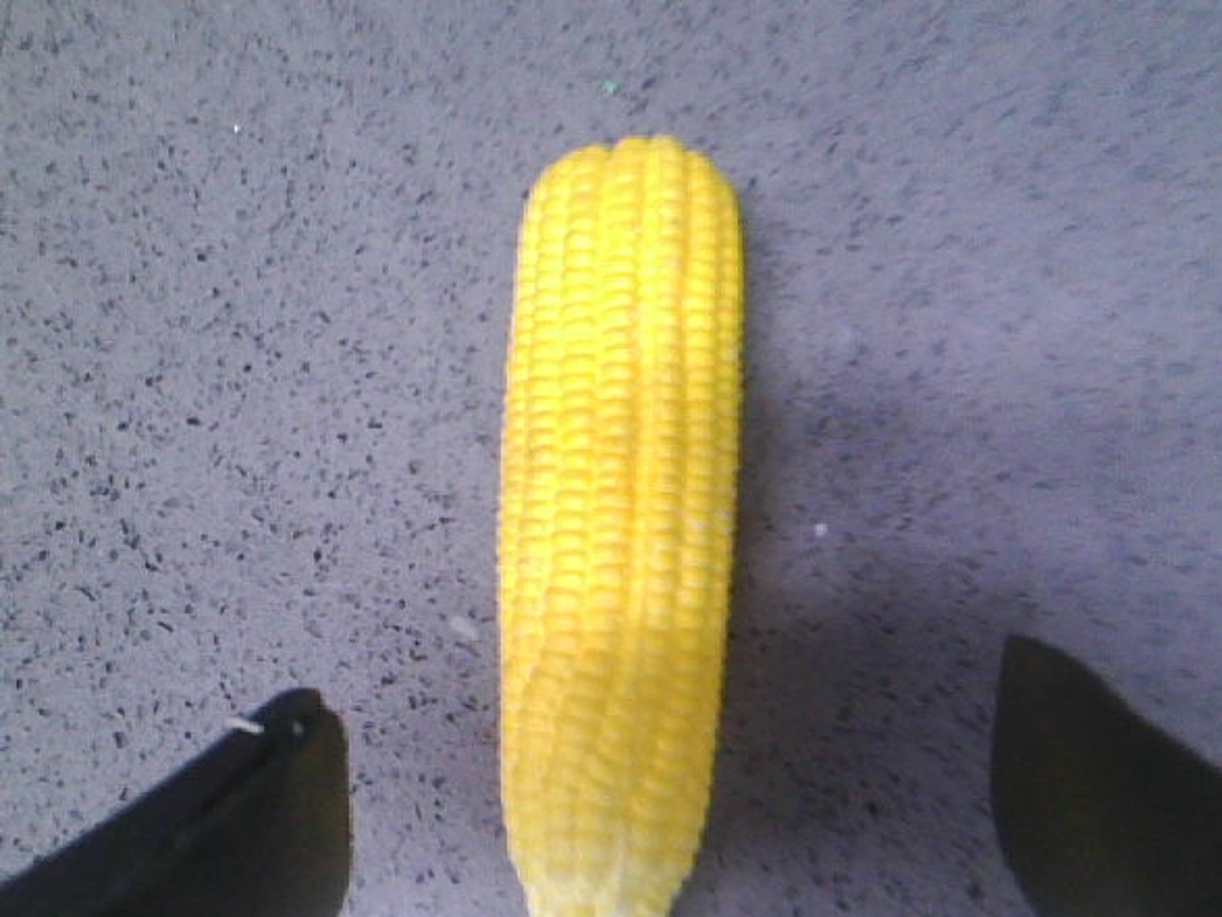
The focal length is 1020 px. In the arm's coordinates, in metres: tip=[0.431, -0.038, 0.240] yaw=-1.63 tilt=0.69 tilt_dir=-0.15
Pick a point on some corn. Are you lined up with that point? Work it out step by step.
Corn: pixel (620, 421)
Spot straight below the gripper: (654, 781)
Gap right in the picture: about -0.006 m
Gap up in the picture: about 0.068 m
Picture right, in the arm's axes = (cos(yaw), sin(yaw)) = (cos(-1.63), sin(-1.63)) = (-0.059, -0.998)
Picture up, in the arm's axes = (-sin(yaw), cos(yaw)) = (0.998, -0.059)
Move = gap right * picture right + gap up * picture up = -0.006 * (-0.059, -0.998) + 0.068 * (0.998, -0.059) = (0.068, 0.002) m
Target = tip + move = (0.431, -0.038) + (0.068, 0.002) = (0.499, -0.036) m
Length of the move = sqrt(0.068^2 + 0.002^2) = 0.068 m
Lined up (within 0.02 m)? 0.068 >= 0.02, so no
